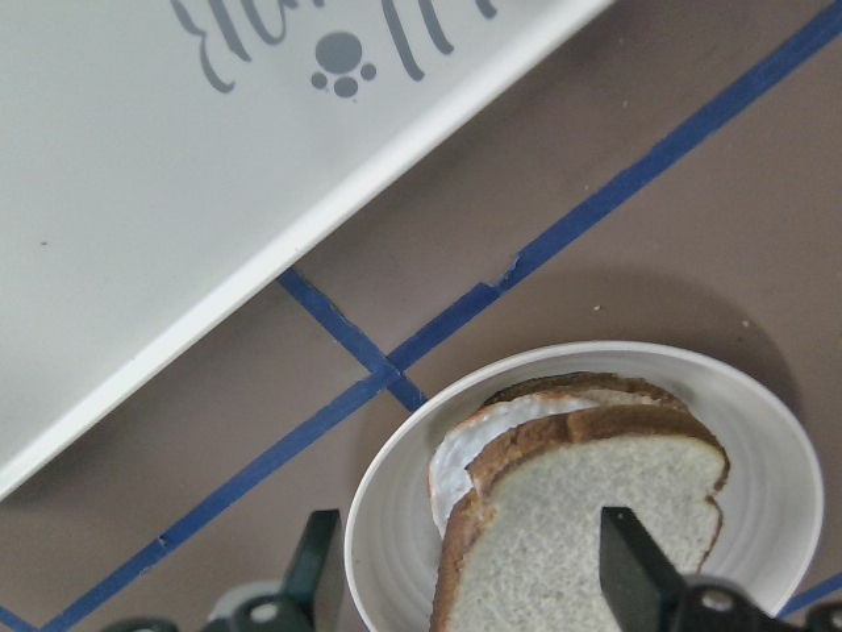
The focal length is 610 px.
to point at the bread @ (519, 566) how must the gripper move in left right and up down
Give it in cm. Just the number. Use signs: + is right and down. [2.4, 4.5]
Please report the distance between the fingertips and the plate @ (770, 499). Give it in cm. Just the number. 17.2
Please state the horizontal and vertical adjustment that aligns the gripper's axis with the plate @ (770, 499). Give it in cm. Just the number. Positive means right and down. [13.7, 3.2]
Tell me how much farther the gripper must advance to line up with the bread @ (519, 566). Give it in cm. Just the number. 6.6
